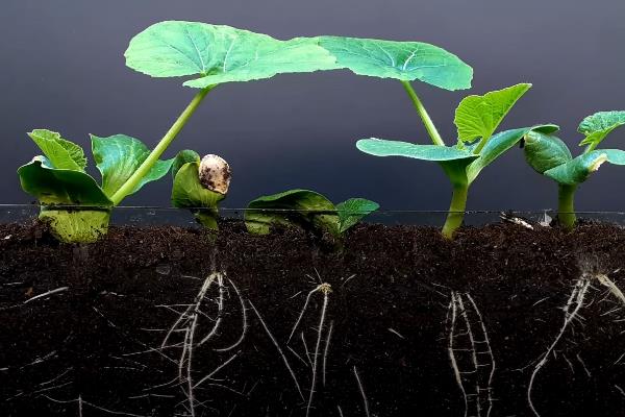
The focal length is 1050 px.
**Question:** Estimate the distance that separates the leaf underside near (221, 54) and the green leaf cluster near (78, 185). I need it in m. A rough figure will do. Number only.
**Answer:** 0.08

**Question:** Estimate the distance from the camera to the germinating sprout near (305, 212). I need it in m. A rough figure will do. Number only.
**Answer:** 0.39

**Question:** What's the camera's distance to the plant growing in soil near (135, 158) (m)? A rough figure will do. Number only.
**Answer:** 0.44

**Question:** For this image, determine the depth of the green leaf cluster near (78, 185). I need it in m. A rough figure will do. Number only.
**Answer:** 0.39

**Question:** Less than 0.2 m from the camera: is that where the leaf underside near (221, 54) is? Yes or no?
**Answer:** no

